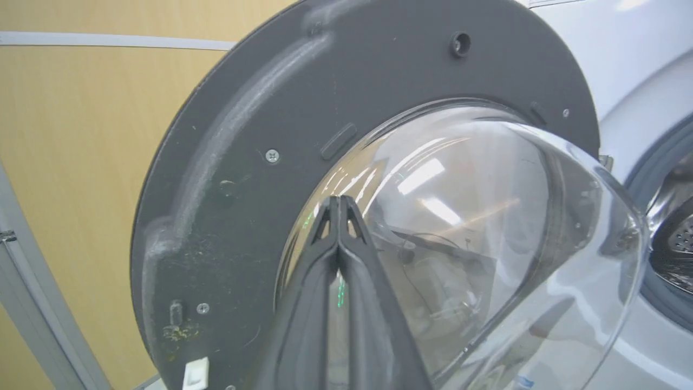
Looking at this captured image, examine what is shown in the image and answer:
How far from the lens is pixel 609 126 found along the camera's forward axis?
30.7 centimetres

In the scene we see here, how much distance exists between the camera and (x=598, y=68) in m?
0.287

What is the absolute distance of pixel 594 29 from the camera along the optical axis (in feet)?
0.912

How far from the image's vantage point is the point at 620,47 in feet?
0.884

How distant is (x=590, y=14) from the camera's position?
276mm
